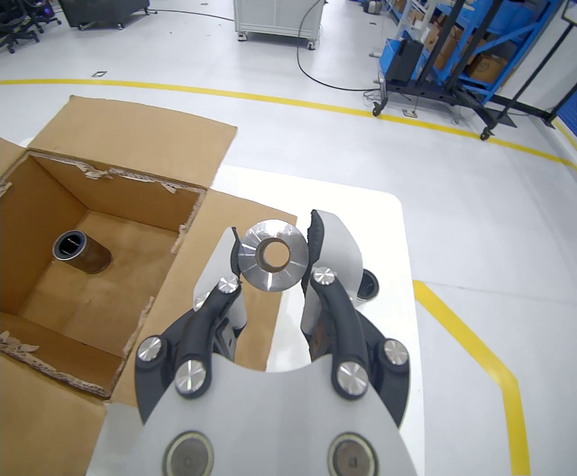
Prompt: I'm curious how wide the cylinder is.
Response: 5.2 centimeters

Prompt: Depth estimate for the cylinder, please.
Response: 30.9 centimeters

